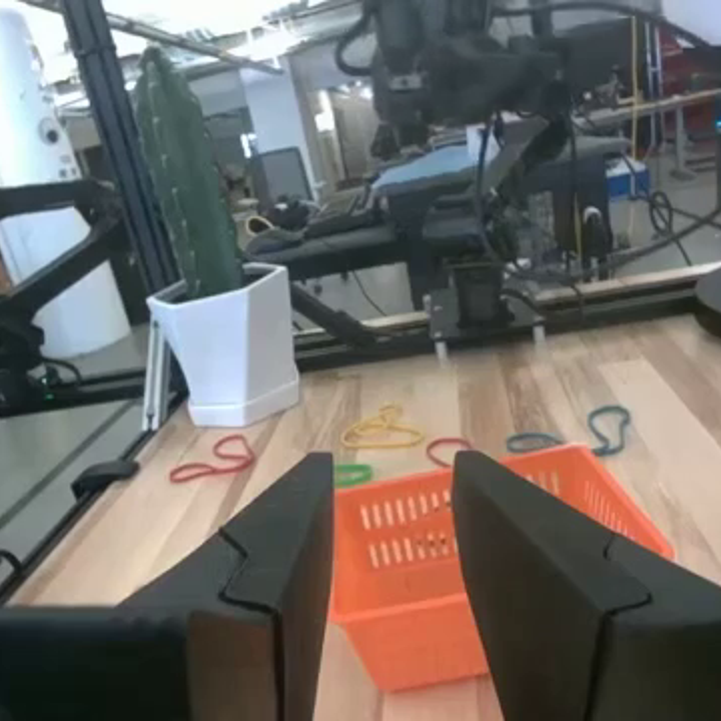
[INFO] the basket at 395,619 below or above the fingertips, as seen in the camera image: below
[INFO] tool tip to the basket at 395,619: 19.2 centimetres
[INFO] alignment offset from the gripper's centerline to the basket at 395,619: right: 1.6 centimetres and down: 14.4 centimetres
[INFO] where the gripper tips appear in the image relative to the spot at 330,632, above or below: above
